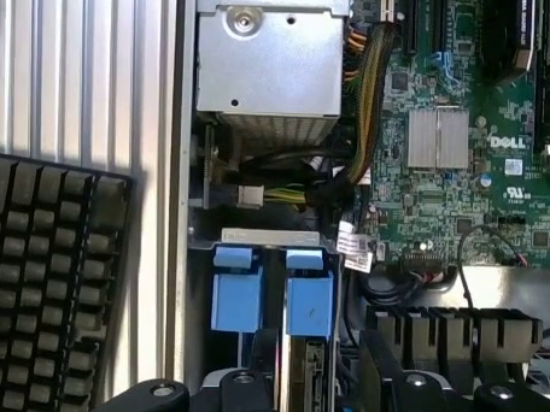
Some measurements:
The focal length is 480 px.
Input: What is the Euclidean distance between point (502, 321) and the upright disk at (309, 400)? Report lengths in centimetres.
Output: 13.3 centimetres
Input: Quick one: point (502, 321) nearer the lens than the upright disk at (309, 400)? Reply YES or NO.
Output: NO
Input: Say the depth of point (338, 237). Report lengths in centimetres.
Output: 29.5 centimetres
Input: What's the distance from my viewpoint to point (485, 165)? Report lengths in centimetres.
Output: 34.9 centimetres
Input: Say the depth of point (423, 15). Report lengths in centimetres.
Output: 34.8 centimetres
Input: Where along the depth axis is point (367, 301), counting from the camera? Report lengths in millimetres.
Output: 357 millimetres
